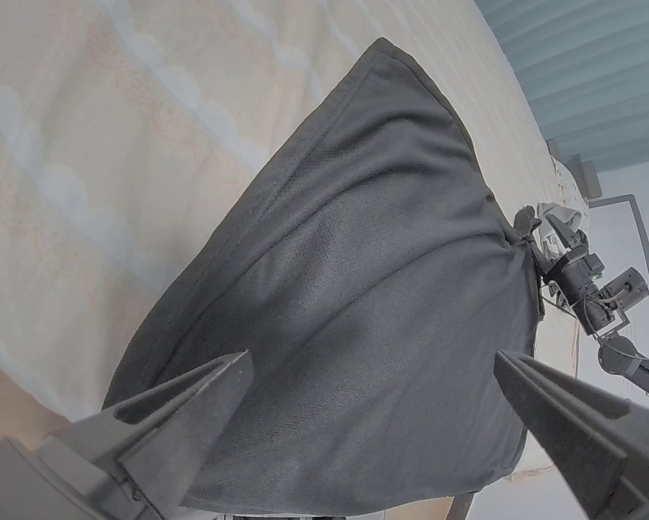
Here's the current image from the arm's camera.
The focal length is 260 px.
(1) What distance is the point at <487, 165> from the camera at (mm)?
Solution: Looks like 350 millimeters.
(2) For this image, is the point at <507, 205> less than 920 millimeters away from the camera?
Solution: Yes
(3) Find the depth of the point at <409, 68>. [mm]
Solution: It's 223 millimeters away.
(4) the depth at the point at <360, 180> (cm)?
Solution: It's roughly 17.9 centimeters from the lens.
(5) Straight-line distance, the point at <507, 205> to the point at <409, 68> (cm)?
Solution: Approximately 31.6 centimeters.
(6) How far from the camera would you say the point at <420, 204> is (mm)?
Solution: I'd estimate 217 millimeters.
